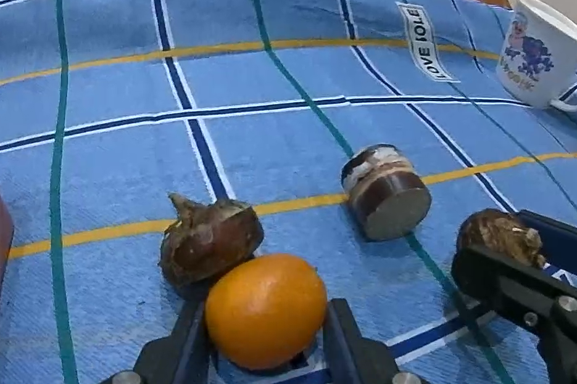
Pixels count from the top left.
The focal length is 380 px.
The dark brown fruit @ column 208, row 239 width? 3.2 centimeters
With the gripper opened to 6.2 centimeters, will the orange @ column 263, row 311 fit between the fingers? (yes/no) Yes
Please tell me the depth of the dark brown fruit @ column 208, row 239 as seen from the camera. 12.1 centimeters
How wide must the gripper open to fit around the cut brown cylinder @ column 390, row 200? 3.3 centimeters
If I'm looking through this camera, how far away is the cut brown cylinder @ column 390, row 200? 15.0 centimeters
